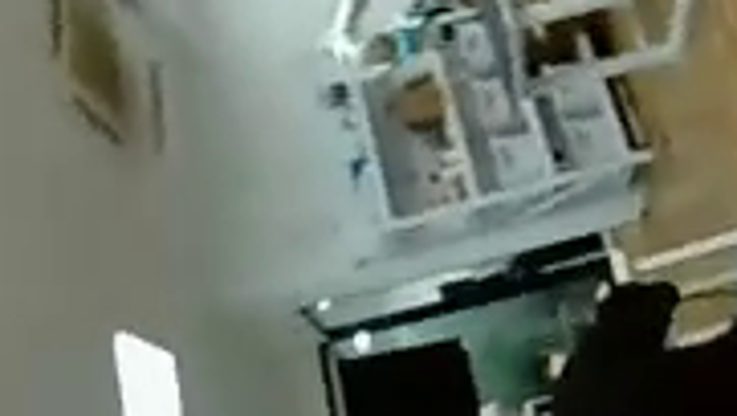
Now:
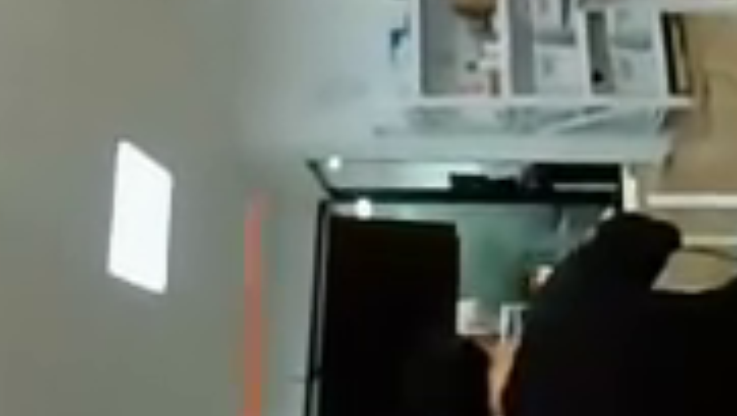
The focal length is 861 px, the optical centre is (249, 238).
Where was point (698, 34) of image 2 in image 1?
[643, 88]
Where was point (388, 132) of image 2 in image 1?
[370, 262]
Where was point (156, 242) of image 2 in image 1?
out of view
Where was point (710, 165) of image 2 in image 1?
[685, 208]
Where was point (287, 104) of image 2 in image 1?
[265, 258]
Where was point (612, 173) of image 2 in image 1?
[594, 243]
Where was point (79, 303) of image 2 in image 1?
out of view
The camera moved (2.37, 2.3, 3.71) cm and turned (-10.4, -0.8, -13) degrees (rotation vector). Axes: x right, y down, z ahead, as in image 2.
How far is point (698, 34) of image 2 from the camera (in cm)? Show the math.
Match in image 1: (643, 88)
Lens distortion: too large to triangulate
Estimated depth ≈ 373.6 cm
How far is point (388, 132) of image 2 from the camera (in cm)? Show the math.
Match in image 1: (370, 262)
Lens distortion: small
With the camera's turn undone = (370, 262) rotated by (10.4, 0.8, 13) degrees = (393, 134)
Parallax in x = 393 - 388 = 5 px, too small to triangulate
Estimated depth ≈ 494.9 cm
